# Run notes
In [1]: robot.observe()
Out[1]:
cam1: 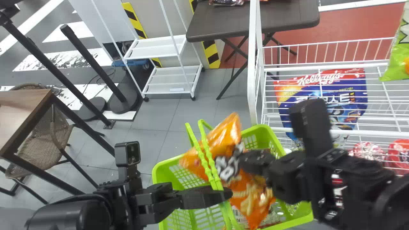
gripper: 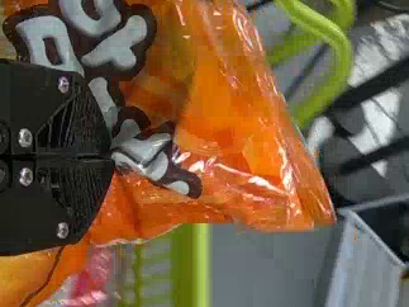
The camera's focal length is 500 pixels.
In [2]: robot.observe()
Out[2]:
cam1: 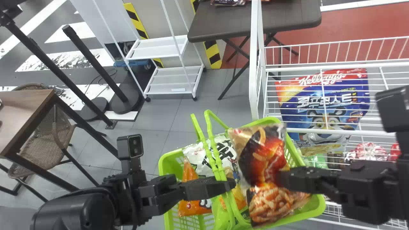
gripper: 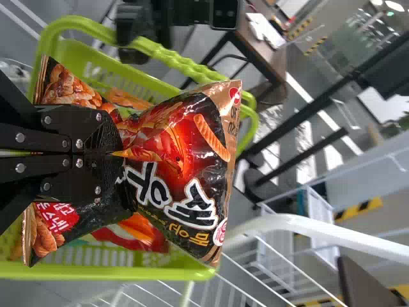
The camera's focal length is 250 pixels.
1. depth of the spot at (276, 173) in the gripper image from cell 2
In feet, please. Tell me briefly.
The spot at (276, 173) in the gripper image from cell 2 sits about 7.0 feet away.
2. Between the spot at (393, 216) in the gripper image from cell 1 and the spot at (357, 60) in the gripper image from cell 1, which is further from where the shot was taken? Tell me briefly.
The spot at (357, 60) in the gripper image from cell 1 lies farther out.
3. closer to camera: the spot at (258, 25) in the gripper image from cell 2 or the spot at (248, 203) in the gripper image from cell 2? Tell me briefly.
That would be the spot at (258, 25) in the gripper image from cell 2.
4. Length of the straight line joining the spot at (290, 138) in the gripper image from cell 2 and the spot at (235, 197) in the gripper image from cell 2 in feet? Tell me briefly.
Approximately 5.5 feet.
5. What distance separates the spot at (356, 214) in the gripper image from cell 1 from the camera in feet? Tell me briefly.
6.7 feet from the camera.
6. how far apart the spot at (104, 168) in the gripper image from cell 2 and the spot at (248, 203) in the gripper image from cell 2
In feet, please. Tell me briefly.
Looks like 6.6 feet.
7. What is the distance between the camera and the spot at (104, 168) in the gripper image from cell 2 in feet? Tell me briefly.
It's about 0.5 feet away.
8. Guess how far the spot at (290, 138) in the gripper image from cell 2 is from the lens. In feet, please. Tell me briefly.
I'd say 11.0 feet.
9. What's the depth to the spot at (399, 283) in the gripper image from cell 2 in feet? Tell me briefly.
4.3 feet from the camera.
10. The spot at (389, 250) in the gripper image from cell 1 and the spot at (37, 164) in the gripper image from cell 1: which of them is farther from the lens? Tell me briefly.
That's the spot at (389, 250) in the gripper image from cell 1.
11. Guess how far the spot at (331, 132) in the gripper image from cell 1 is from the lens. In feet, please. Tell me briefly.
Maybe 7.2 feet.
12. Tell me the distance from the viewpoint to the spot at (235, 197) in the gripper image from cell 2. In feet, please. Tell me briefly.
The spot at (235, 197) in the gripper image from cell 2 sits about 6.6 feet away.
